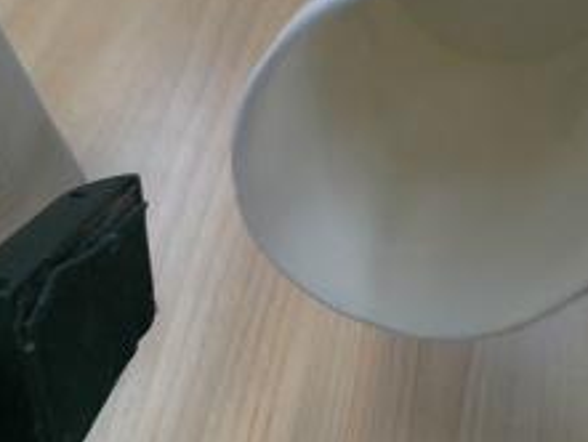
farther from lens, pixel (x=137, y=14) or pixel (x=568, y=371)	pixel (x=137, y=14)
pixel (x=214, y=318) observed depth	22 cm
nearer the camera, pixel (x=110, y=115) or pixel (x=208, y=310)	pixel (x=208, y=310)
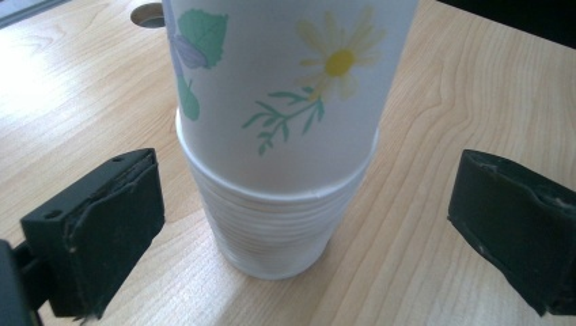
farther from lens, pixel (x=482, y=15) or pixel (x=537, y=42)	pixel (x=482, y=15)
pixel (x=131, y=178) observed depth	8 cm
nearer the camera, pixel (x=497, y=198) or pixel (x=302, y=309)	pixel (x=497, y=198)
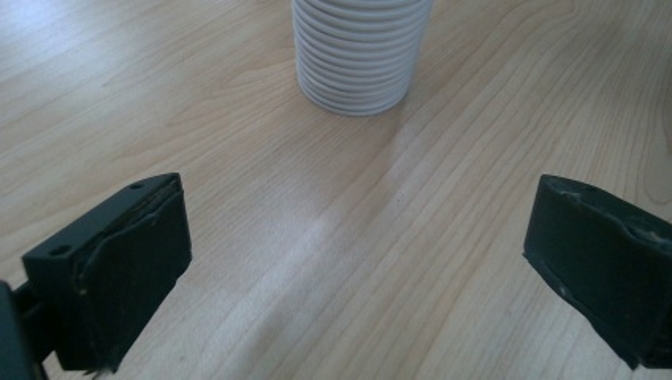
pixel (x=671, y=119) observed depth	22 cm
